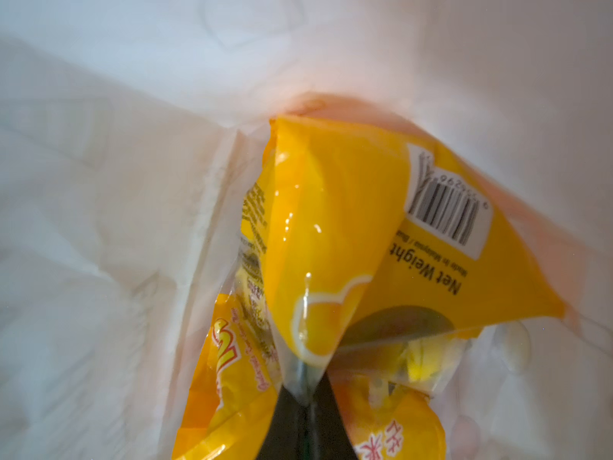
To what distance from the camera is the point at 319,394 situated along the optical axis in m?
0.073

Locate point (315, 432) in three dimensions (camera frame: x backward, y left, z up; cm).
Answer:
(-6.2, -0.2, -4.4)

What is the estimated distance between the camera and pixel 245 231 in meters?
0.118

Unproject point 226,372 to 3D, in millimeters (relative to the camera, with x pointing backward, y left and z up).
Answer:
(-108, 33, -55)

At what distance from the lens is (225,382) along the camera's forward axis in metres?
0.105

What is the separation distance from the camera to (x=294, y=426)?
6.4cm

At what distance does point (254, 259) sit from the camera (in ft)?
0.355

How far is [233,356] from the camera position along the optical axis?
4.43 inches

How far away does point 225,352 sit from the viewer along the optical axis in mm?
115

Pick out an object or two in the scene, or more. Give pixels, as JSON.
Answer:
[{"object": "yellow packet", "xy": [366, 239]}]

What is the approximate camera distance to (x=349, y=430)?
0.113 metres
